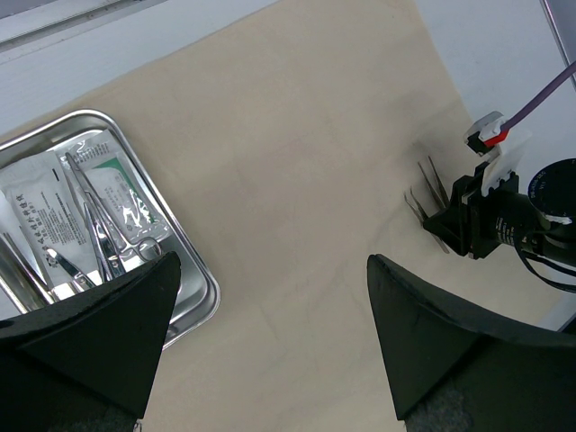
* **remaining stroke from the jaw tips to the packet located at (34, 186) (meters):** 0.158
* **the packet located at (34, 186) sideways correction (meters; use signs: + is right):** -0.244
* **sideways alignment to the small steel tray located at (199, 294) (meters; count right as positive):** -0.091
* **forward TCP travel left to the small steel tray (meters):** 0.099
